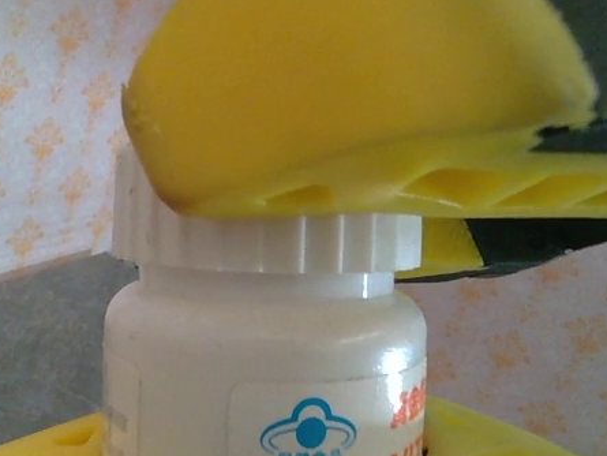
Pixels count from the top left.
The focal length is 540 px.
The ribbed white cap seen at (251, 235) lies at roughly six centimetres from the camera.
Looking through the camera, the white bottle seen at (263, 366) is about six centimetres away.
Of pixel (479, 346) and pixel (343, 303), the camera is closer to pixel (343, 303).
